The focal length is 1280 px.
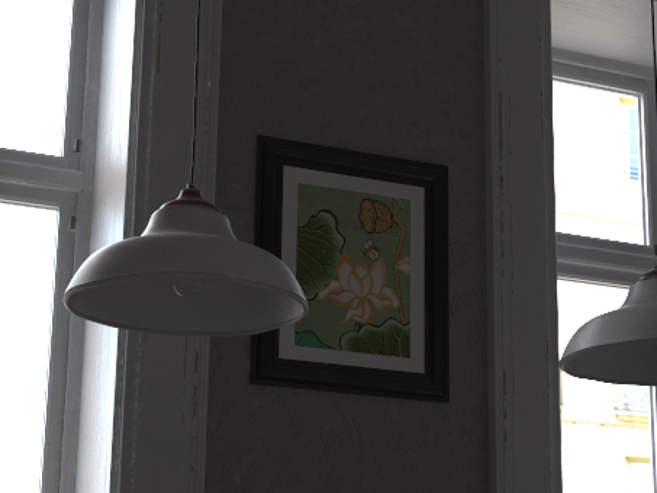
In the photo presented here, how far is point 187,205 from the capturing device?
77.4 inches

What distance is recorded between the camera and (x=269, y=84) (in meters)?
3.22

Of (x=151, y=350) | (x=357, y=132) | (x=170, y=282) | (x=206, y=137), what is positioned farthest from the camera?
(x=357, y=132)

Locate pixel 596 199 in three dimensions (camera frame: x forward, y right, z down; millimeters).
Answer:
(8547, 1739, -299)

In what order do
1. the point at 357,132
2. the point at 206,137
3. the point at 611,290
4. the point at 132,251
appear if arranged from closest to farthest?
the point at 132,251, the point at 206,137, the point at 357,132, the point at 611,290

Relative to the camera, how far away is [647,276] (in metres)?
2.32

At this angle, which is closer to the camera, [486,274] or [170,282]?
[170,282]

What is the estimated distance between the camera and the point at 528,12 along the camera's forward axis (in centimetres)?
357

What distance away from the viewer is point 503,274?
3.31 meters

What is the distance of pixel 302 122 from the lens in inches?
127

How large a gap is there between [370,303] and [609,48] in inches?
55.4

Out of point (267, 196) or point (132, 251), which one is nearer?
point (132, 251)

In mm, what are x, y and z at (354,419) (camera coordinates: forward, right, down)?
(3067, 62, 415)

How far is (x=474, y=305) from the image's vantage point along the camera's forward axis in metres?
3.29

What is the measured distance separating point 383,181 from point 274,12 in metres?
0.51

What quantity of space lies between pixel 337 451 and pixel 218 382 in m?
0.33

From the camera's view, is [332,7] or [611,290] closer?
[332,7]

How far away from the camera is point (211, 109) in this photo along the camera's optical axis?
122 inches

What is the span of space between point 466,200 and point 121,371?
104cm

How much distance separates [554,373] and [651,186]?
3.49 feet

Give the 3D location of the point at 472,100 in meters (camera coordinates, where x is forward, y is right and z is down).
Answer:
(3.45, 0.37, -0.38)

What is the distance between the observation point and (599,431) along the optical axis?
8081mm

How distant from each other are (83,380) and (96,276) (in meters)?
1.39
